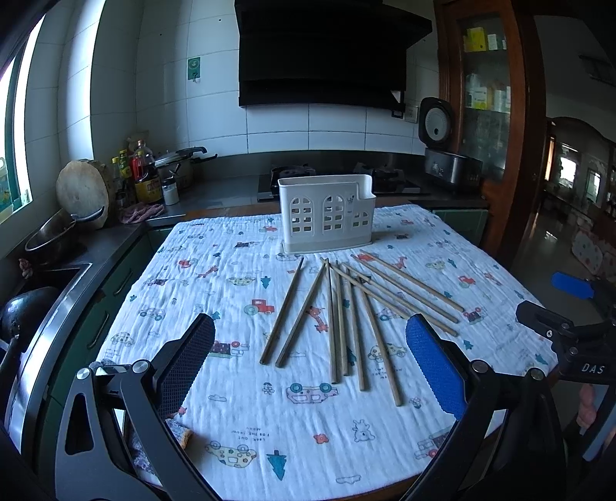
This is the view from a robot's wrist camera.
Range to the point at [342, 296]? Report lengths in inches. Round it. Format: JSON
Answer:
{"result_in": 14}
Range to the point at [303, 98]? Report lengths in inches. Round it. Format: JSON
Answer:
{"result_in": 40}
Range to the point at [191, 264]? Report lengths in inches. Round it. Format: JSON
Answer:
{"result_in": 18}
